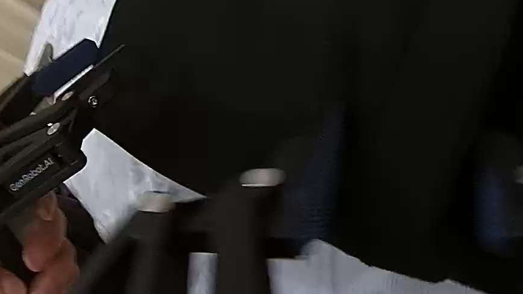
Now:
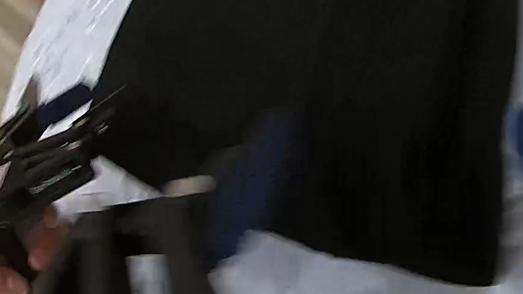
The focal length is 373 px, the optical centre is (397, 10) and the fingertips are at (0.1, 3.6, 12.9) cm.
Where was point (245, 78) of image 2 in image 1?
[269, 36]
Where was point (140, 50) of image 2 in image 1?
[148, 9]
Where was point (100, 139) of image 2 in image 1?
[98, 114]
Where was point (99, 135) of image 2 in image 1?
[90, 114]
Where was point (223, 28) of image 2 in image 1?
out of view
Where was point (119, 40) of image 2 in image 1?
out of view
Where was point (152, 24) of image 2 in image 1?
out of view
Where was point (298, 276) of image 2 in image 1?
[335, 282]
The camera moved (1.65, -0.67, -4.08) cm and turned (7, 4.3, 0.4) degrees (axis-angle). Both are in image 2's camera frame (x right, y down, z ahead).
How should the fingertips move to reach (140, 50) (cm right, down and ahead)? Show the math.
Same point in image 1: (148, 9)
Lens distortion: too large to triangulate
Depth by eye ≈ 23.8 cm
Right of the camera ≈ -20.0 cm
Down from the camera ≈ 3.1 cm
Offset = (right, down, depth) - fingertips = (-20.0, 3.1, 23.8) - (0.1, 3.6, 12.9) = (-20.1, -0.5, 10.9) cm
Is that point where the fingertips would close? no
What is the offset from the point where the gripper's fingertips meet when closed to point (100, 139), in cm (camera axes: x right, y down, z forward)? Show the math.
Same point in image 1: (98, 114)
Lens distortion: too large to triangulate
Depth by eye ≈ 14.2 cm
Right of the camera ≈ -15.8 cm
Down from the camera ≈ 6.9 cm
Offset = (right, down, depth) - fingertips = (-15.8, 6.9, 14.2) - (0.1, 3.6, 12.9) = (-15.9, 3.3, 1.3) cm
Is that point where the fingertips would close? no
